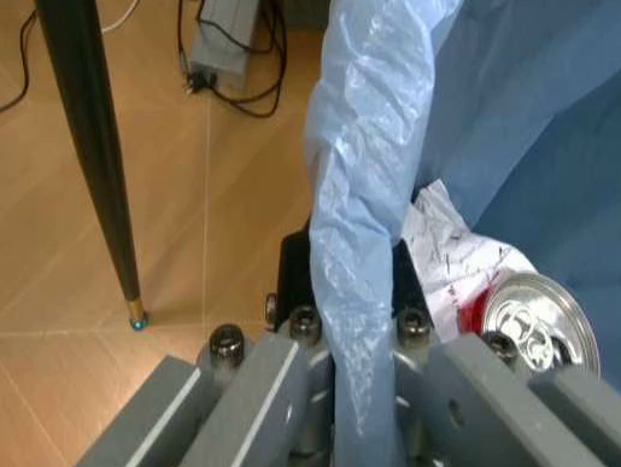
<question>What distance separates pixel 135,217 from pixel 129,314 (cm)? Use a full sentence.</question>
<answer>Pixel 135,217 and pixel 129,314 sit about 15.8 cm from each other.</answer>
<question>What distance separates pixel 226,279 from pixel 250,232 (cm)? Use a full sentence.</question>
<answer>Pixel 226,279 and pixel 250,232 sit about 9.5 cm from each other.</answer>
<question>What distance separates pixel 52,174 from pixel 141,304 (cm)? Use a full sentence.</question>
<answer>Pixel 52,174 and pixel 141,304 sit about 33.5 cm from each other.</answer>
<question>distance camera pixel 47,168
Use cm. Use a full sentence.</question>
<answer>Pixel 47,168 sits 83.7 cm from the camera.</answer>
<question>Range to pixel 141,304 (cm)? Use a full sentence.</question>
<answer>Pixel 141,304 appears at a camera distance of 71.5 cm.</answer>
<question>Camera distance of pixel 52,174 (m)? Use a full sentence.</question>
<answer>Pixel 52,174 is at a depth of 0.833 m.</answer>
